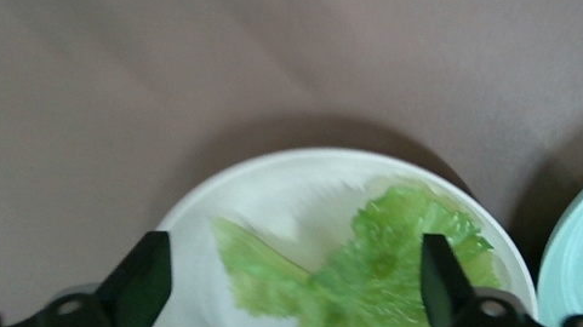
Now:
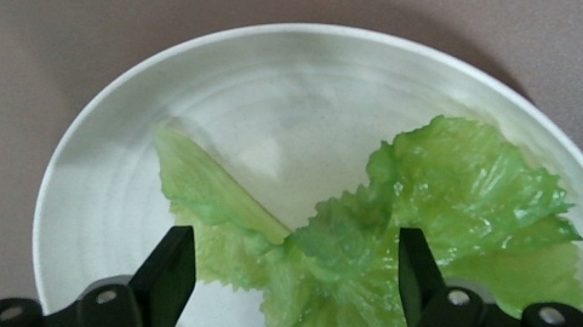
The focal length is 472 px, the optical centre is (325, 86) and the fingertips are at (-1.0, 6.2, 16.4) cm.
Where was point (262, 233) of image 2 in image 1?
[292, 278]
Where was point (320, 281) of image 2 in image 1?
[334, 303]
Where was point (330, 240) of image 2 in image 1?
[336, 275]
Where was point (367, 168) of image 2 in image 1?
[352, 227]
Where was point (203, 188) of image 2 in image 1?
[248, 255]
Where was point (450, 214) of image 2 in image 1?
[408, 246]
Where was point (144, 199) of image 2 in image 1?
[207, 267]
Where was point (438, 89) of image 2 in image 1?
[386, 171]
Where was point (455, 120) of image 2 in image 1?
[400, 189]
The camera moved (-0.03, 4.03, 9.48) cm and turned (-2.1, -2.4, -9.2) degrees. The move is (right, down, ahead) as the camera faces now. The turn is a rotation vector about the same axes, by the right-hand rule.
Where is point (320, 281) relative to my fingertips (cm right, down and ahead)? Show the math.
Match in image 1: (334, 303)
Lens distortion: small
Corrected for the turn = (334, 303) rotated by (2.1, 2.4, 9.2) degrees = (321, 283)
Disparity in y = 283 − 281 = 2 px, too small to triangulate
Depth ≈ 18.3 cm
Right of the camera = (x − centre x) × depth / focal length = (320 − 325) × 18.3 / 472 = -0.2 cm
Down from the camera = (y − centre y) × depth / focal length = (281 − 86) × 18.3 / 472 = 7.6 cm
From the fingertips = (right, down, depth) − fingertips = (-0.2, 7.6, 18.3) − (-1.0, 6.2, 16.4) = (0.8, 1.4, 1.9) cm
Between the fingers? no
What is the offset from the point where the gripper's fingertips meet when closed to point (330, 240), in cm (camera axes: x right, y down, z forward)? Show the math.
Match in image 1: (336, 275)
Lens distortion: small, but there's too little parallax to triangulate reliably
Depth ≈ 16.7 cm
Right of the camera = (x − centre x) × depth / focal length = (330 − 325) × 16.7 / 472 = 0.2 cm
Down from the camera = (y − centre y) × depth / focal length = (240 − 86) × 16.7 / 472 = 5.4 cm
From the fingertips = (right, down, depth) − fingertips = (0.2, 5.4, 16.7) − (-1.0, 6.2, 16.4) = (1.2, -0.8, 0.3) cm
Between the fingers? yes
